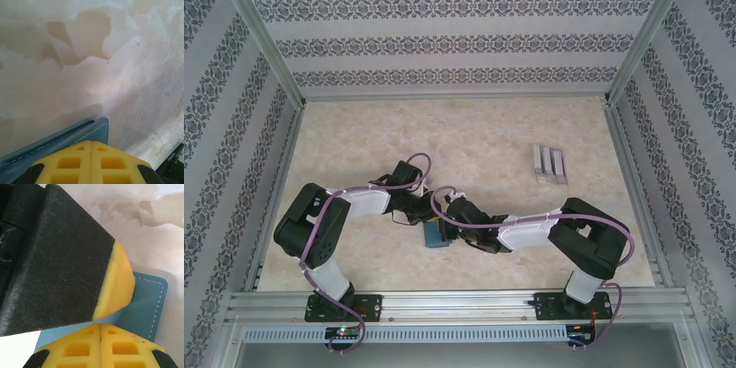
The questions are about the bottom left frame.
**Find: distance between gripper tips and the holder @ (150,306). In millimetres, please. Reply in plain English.**
Distance from the claw tips to the holder @ (150,306) is estimated at 34 millimeters.

